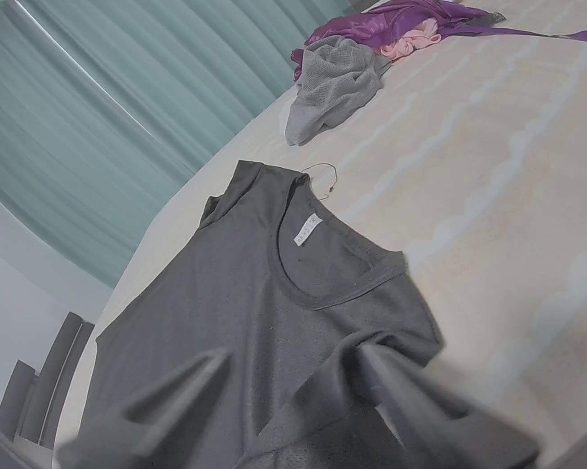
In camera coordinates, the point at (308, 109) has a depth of 34.2 cm.
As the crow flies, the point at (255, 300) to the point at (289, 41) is 163.9 cm.
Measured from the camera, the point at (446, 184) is 14.6 cm away.
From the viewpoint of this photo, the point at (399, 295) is 11.6 cm away.
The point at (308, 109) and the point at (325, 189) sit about 18.6 cm from each other.
